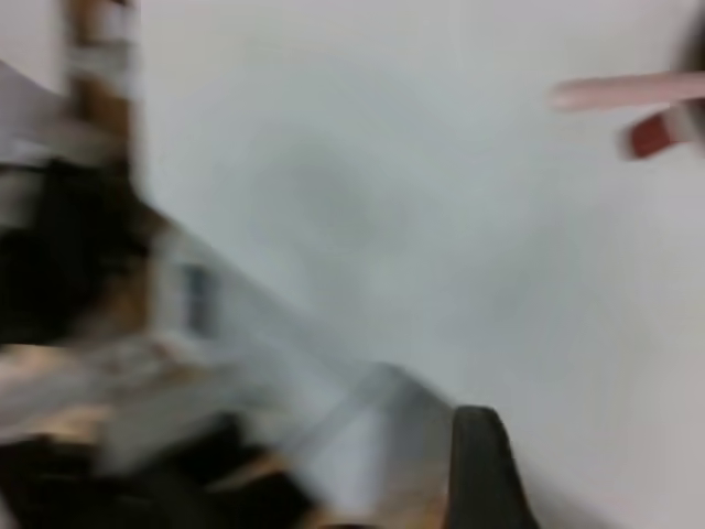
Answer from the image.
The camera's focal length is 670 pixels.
**How far is the surface at 539,198 from where the picture was taken, in inches? Return JSON.**
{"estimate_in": 17.6}

**The surface at 581,153 and the surface at 425,255: which of them is farther from the lens? Return JSON.**
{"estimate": "surface at 425,255"}

**What's the depth of the surface at 299,97 in this frame, in inches? Return JSON.**
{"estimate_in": 23.3}

**Which one's nearer, the surface at 397,386 or the surface at 470,310? Return JSON.**
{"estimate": "surface at 470,310"}

**Say the depth of the surface at 473,142. I need it in inches. Return JSON.**
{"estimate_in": 18.5}

